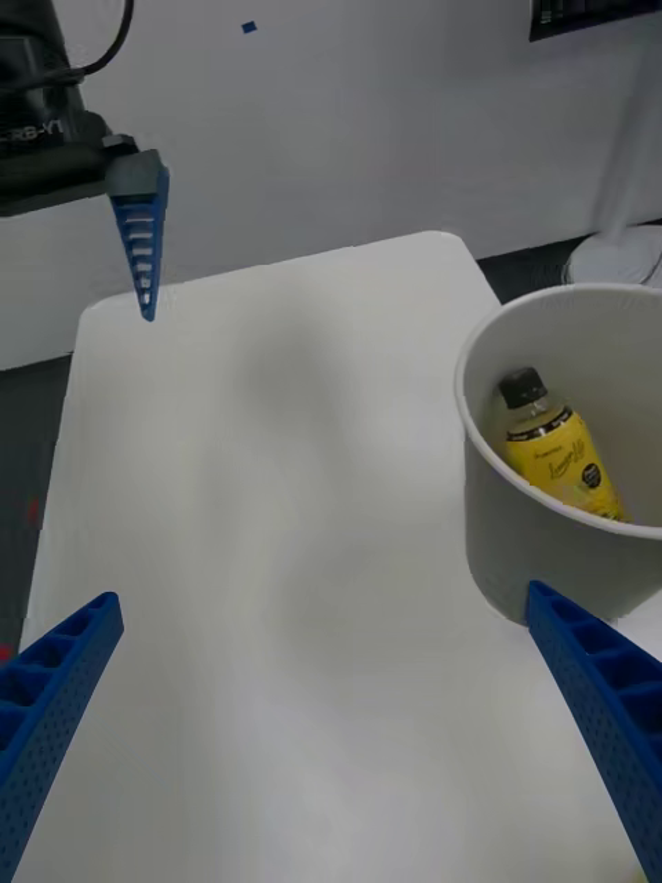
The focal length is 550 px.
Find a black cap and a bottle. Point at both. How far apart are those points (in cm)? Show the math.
Black cap: at (520, 388), depth ≈ 41.7 cm
Bottle: at (544, 439), depth ≈ 40.7 cm
Difference across the image ≈ 4.2 cm
Depth difference = 41.7 − 40.7 = 1.0 cm
Total distance = √(difference across the image² + depth difference²) = √(4.2² + 1.0²) = 4.3 cm
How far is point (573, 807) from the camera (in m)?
0.391
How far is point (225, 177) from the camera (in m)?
1.560
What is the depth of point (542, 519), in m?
0.310
